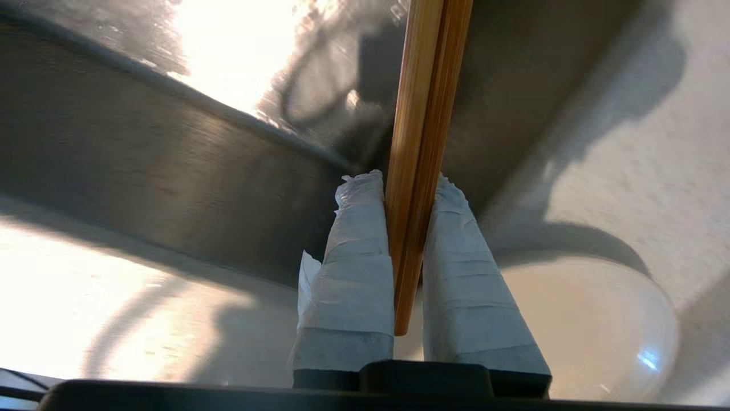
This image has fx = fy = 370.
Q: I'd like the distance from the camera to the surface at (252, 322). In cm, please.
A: 21.5
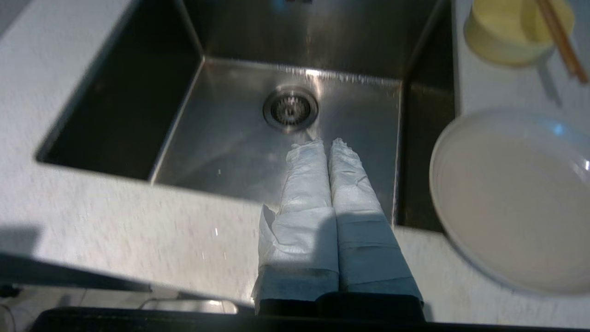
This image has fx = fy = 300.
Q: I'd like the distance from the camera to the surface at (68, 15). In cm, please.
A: 45.0
